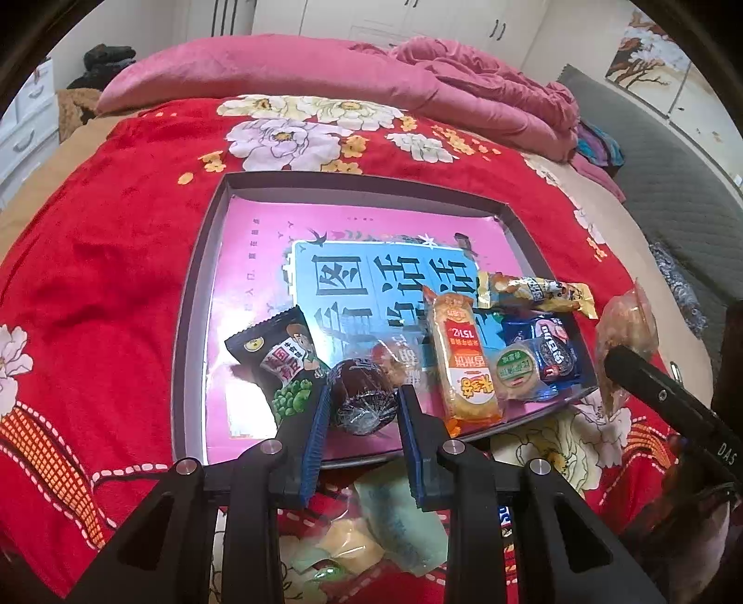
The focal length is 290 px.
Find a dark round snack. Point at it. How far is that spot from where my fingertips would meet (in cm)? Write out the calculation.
Where the fingertips would meet: pixel (365, 393), depth ≈ 13.1 cm
Dark round snack: pixel (362, 395), depth ≈ 11.4 cm
Forward = object depth - fingertip depth = 11.4 - 13.1 = -1.7 cm
Right of the fingertips ≈ -0.1 cm
Down from the fingertips ≈ -0.4 cm
Straight-line distance = √(forward² + right² + down²) = √((-1.7)² + (-0.1)² + (-0.4)²) = 1.7 cm
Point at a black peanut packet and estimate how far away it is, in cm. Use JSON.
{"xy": [277, 347], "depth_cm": 14.5}
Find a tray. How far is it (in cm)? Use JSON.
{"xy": [202, 437], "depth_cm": 13.0}
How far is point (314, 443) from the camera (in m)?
0.085
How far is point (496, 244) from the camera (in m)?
0.278
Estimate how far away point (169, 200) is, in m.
0.208
